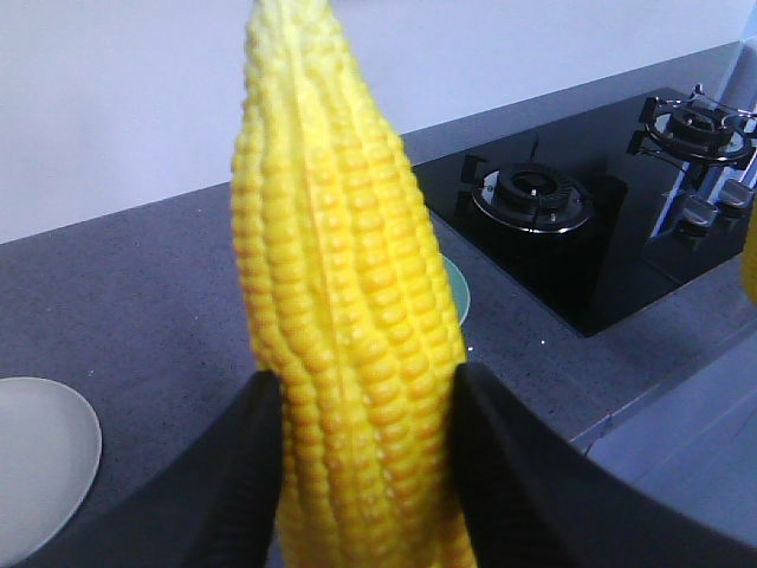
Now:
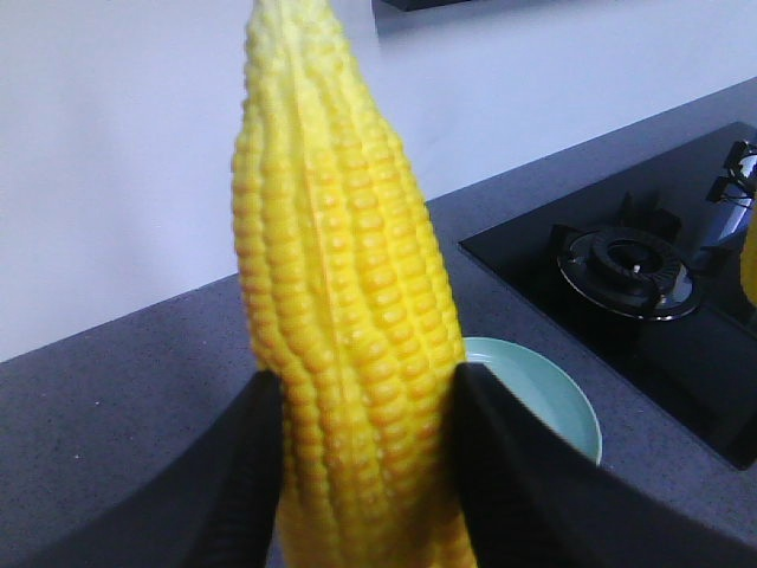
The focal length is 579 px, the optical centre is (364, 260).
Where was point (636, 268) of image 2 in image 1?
[534, 191]
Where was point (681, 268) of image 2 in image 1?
[573, 192]
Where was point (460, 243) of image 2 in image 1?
hidden
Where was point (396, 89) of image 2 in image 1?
hidden
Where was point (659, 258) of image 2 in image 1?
[554, 184]
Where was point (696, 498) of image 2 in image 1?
[546, 353]
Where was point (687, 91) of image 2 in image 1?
[620, 61]
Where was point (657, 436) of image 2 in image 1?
[525, 311]
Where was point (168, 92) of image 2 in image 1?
[134, 26]
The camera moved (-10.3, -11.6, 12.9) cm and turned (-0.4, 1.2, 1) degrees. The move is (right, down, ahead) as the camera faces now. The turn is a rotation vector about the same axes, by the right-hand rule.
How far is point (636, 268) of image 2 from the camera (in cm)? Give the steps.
Match in image 1: (534, 191)
Lens distortion: small
With the camera's turn undone = (534, 191) rotated by (0.4, -1.2, -1) degrees = (520, 184)
Parallax in x = 520 - 636 = -116 px
Pixels from centre = 520 - 364 = 156 px
Depth = (focal length * move right - pixels from centre * move ahead) / parallax = (579 * (-10.3) - 156 * 12.9) / (-116) = (-5963.7 - 2012.4) / (-116) = -7976.1 / (-116) = 68.8 cm
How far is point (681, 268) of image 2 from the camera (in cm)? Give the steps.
Match in image 1: (573, 192)
Lens distortion: small
With the camera's turn undone = (573, 192) rotated by (0.4, -1.2, -1) degrees = (558, 185)
Parallax in x = 558 - 681 = -123 px
Pixels from centre = 558 - 364 = 194 px
Depth = (focal length * move right - pixels from centre * move ahead) / parallax = (579 * (-10.3) - 194 * 12.9) / (-123) = (-5963.7 - 2502.6) / (-123) = -8466.3 / (-123) = 68.8 cm
